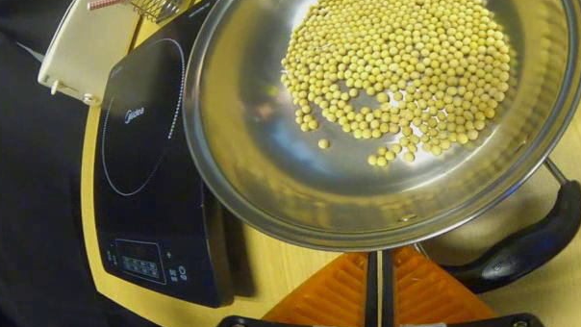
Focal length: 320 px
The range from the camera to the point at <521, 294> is 5.8 in.
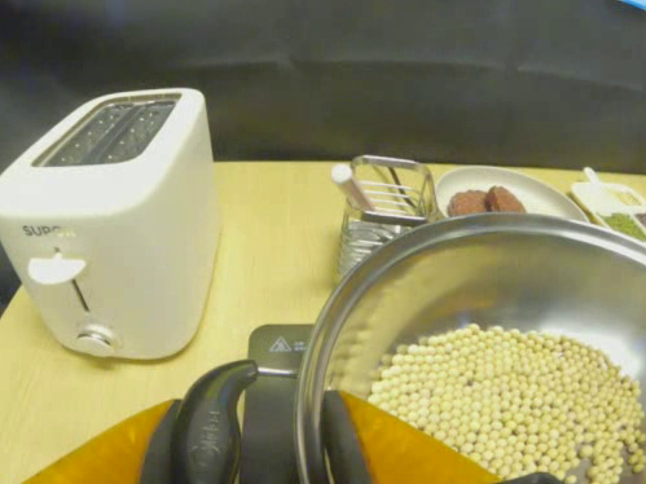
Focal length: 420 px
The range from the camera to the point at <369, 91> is 21.0 in.
